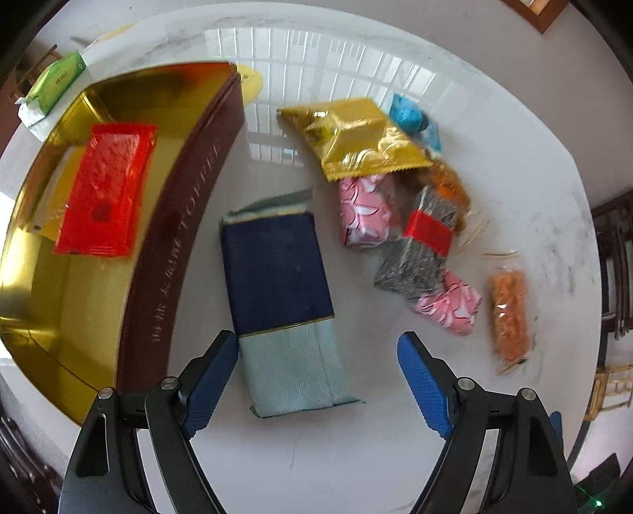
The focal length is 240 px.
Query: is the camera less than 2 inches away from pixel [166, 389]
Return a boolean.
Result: False
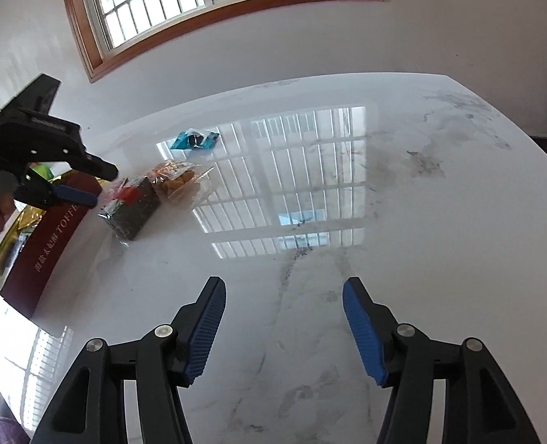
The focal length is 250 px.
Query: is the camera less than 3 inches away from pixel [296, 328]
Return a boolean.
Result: False
